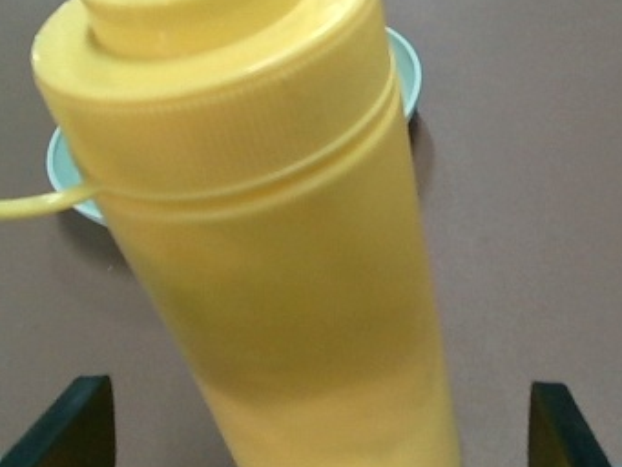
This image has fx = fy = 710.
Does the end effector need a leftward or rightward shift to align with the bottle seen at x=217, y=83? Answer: left
